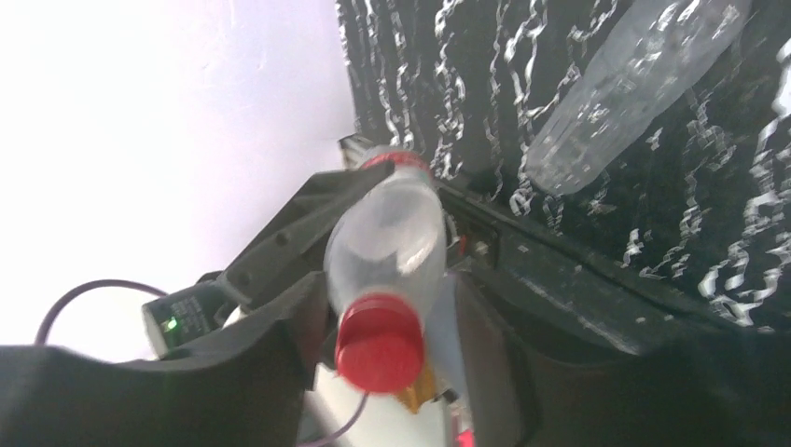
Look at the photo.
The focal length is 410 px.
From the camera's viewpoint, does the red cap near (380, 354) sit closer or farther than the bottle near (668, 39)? Closer
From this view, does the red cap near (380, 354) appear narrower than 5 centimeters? Yes
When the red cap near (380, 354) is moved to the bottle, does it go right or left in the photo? Right
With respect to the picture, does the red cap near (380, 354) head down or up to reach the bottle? Up
